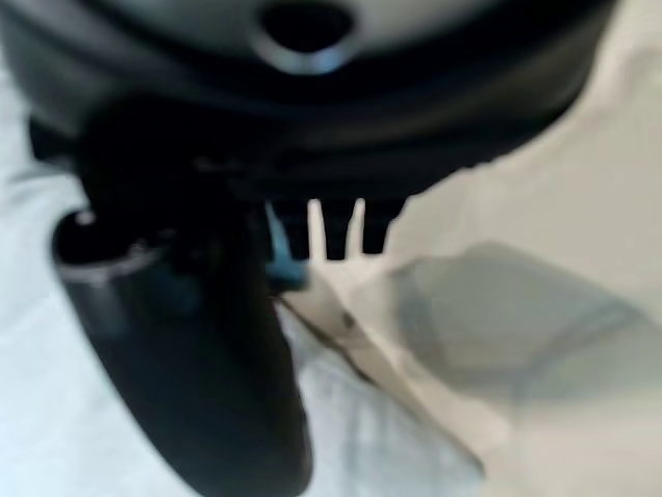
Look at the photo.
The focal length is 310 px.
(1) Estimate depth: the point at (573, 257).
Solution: Approx. 14.1 centimeters.
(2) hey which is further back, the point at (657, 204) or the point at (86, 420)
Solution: The point at (86, 420).
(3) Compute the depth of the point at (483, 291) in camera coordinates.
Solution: Approx. 16.6 centimeters.
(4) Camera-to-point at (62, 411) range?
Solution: Approx. 17.1 centimeters.
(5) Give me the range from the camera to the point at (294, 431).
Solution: Approx. 10.6 centimeters.
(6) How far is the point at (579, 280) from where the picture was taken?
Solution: Approx. 13.8 centimeters.
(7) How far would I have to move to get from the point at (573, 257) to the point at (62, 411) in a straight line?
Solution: Approx. 27.3 centimeters.
